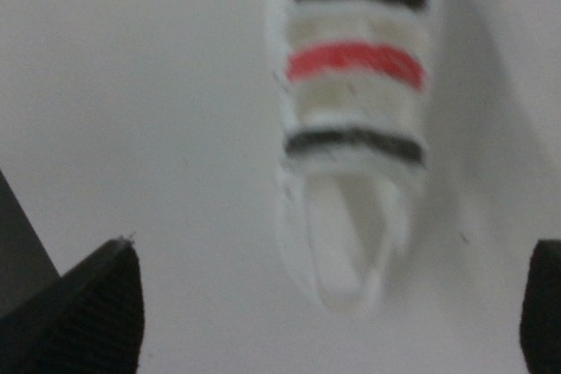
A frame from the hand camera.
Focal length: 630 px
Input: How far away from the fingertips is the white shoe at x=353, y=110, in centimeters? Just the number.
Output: 8.8
